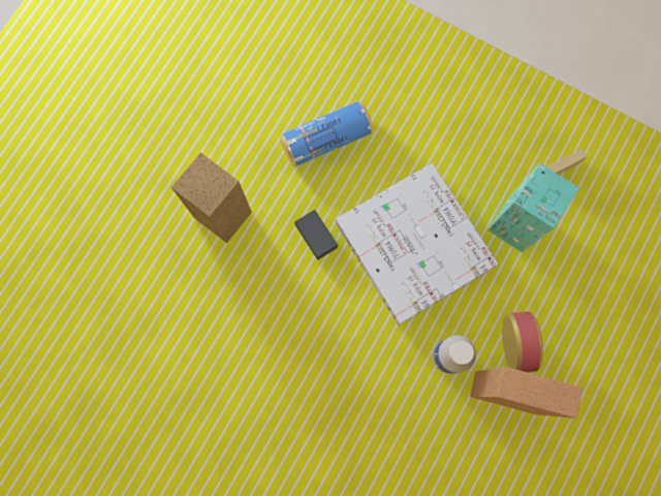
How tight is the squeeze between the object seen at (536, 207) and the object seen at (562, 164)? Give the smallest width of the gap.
4 centimeters
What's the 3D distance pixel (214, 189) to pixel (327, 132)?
22 centimeters
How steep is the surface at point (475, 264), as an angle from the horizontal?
0°
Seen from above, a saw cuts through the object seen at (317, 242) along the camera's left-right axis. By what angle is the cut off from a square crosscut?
33°
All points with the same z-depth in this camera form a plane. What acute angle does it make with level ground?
12°
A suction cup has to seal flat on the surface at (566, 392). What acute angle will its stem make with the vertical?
0°
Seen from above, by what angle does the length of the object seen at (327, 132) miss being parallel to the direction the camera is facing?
65°
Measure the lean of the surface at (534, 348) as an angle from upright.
73°
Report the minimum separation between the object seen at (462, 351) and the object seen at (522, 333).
5 centimeters
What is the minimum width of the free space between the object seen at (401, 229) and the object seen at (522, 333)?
7 centimeters
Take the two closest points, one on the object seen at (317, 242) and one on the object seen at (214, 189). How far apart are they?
7 centimeters
